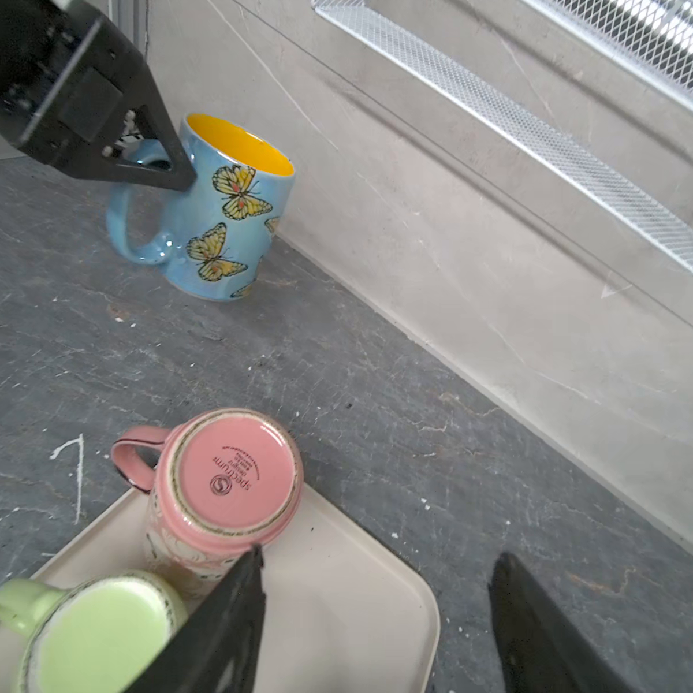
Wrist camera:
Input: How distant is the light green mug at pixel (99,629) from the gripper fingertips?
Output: My estimate: 17.2 cm.
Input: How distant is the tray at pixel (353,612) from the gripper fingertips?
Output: My estimate: 27.6 cm.
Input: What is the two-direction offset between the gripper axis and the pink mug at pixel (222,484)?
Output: In the gripper's frame, pointing the fingers straight at the pink mug at pixel (222,484) calls for a shift of 9.7 cm to the left and 8.2 cm down.
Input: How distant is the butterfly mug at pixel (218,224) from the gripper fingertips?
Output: My estimate: 26.6 cm.
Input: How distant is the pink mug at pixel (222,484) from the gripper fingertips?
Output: My estimate: 16.7 cm.
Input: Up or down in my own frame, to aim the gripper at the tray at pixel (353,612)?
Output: To aim directly at the tray at pixel (353,612), the end effector must shift, in its own frame, down.
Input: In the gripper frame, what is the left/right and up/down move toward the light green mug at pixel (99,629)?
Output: It's 13.3 cm to the left and 10.1 cm down.
